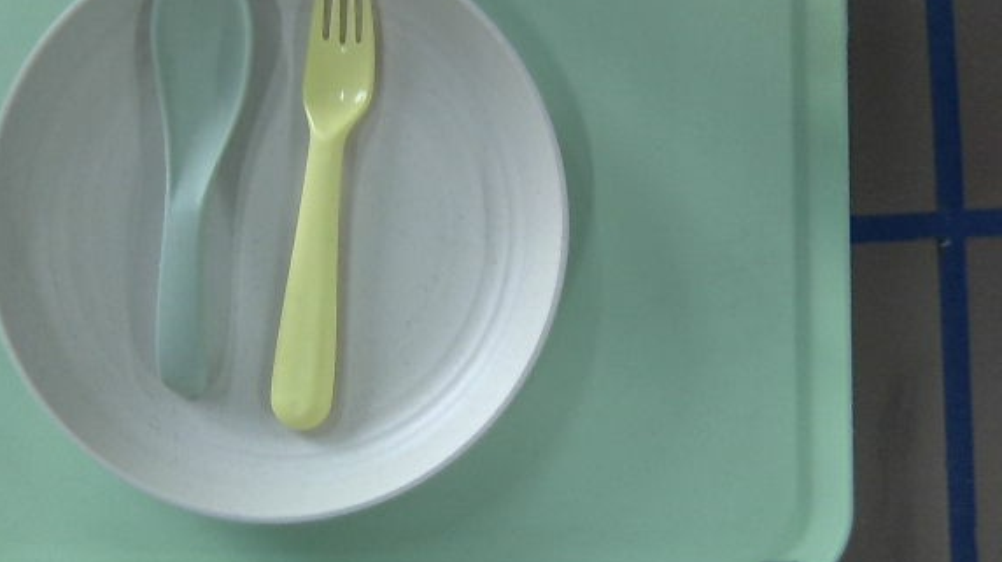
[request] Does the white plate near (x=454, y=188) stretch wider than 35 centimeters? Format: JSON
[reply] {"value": false}
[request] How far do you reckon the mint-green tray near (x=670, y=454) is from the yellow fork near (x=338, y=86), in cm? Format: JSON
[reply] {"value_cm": 17.7}
